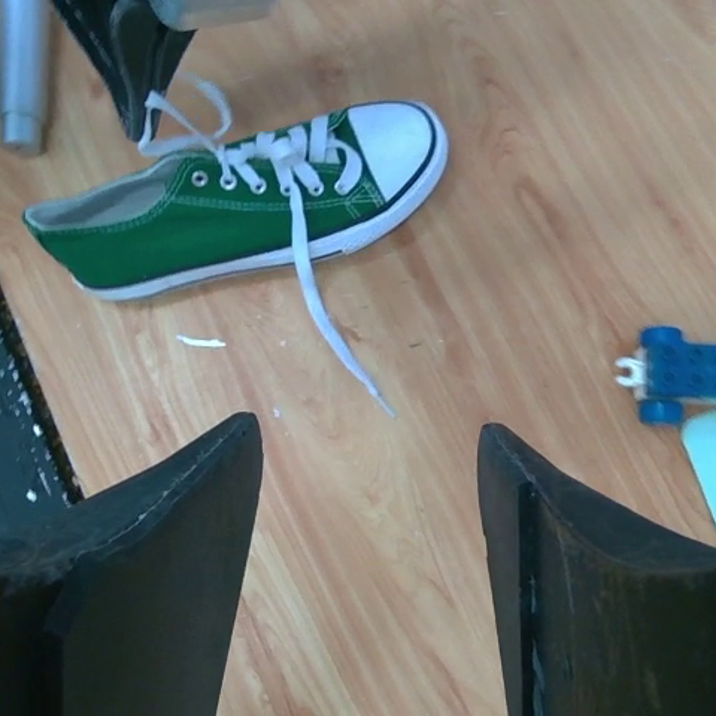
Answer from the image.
Q1. Direction check: does moving the white toe cap at (391,126) to the shoe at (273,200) mean going left or right in the image?
A1. Left

Q2. In the direction the gripper is pointing, would moving 400 millimetres take the fingertips beyond the shoe?
A2. Yes

Q3. Will the fingertips stop short of the white toe cap at (391,126) if the gripper is pushed forward 600 millimetres?
A3. No

